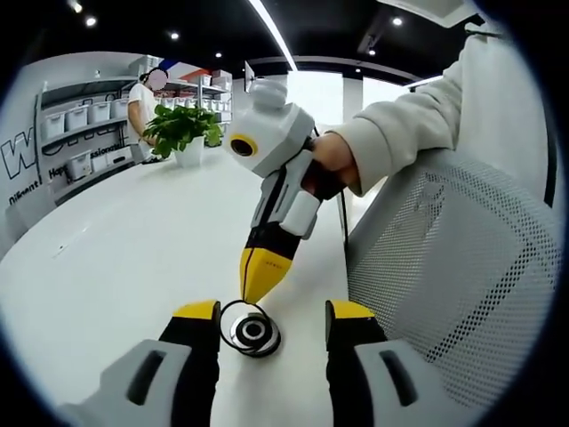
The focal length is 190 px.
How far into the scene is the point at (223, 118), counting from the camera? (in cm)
364.1
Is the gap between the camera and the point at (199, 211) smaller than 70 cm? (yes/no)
Yes
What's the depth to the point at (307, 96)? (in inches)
177.1
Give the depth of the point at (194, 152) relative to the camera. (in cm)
72.1
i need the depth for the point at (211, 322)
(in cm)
8.1
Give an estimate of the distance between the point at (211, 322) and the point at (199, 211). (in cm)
32.4
